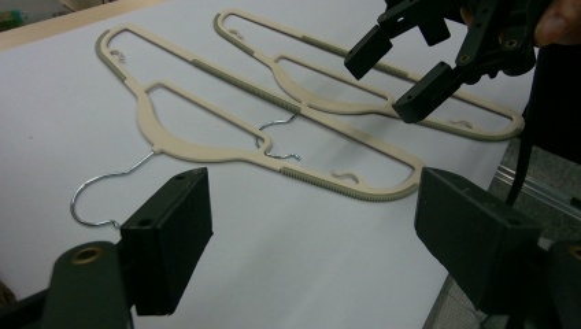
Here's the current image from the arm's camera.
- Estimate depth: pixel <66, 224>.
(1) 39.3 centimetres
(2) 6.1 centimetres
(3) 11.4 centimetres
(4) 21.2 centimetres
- 4
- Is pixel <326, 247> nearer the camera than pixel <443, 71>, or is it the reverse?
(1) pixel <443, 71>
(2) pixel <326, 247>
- 1
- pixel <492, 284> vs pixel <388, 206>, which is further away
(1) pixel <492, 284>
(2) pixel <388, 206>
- 2
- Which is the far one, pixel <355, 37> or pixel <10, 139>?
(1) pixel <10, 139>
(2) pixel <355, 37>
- 2
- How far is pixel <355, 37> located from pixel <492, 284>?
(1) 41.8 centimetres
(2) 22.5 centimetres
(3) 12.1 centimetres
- 1
